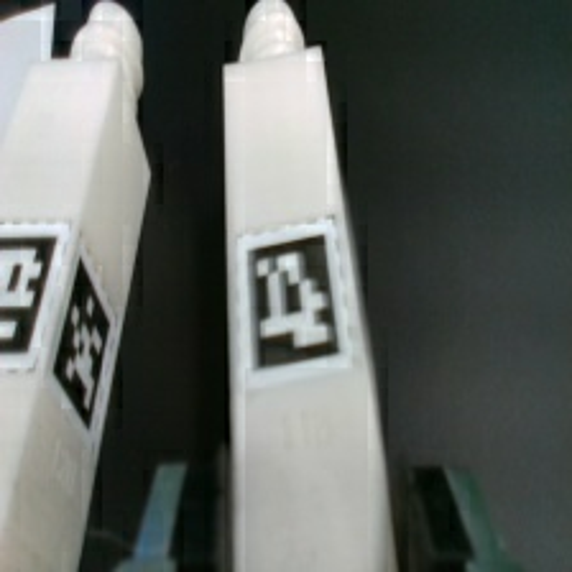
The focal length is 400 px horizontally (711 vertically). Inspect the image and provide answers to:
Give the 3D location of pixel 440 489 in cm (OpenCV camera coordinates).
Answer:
(3.0, 2.3, 8.1)

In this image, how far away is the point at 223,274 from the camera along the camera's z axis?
0.135 m

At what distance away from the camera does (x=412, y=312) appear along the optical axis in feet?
0.416

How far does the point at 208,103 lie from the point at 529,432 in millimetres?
130

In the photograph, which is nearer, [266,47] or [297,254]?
[297,254]

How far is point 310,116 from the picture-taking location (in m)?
0.115

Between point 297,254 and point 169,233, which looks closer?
point 297,254

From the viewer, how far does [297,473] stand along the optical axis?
0.261 ft

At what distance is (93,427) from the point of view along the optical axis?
0.111m

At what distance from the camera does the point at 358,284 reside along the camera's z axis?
13.1cm

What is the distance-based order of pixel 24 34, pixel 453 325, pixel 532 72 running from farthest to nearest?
pixel 24 34 > pixel 532 72 > pixel 453 325

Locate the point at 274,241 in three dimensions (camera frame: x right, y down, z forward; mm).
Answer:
(-4, -6, 100)

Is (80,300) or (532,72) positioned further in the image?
(532,72)

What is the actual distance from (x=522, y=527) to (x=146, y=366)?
108 millimetres

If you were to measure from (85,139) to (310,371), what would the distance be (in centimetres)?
7.7

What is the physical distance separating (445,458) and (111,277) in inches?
3.96

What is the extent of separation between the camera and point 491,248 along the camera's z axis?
0.134 metres

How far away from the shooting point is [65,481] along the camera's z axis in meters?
0.098

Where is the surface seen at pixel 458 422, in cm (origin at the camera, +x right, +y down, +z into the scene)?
(4.7, 2.2, 11.4)

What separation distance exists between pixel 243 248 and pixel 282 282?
0.038ft

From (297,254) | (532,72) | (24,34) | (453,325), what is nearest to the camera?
(297,254)

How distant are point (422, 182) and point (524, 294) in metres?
0.039

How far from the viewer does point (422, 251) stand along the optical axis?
0.135m
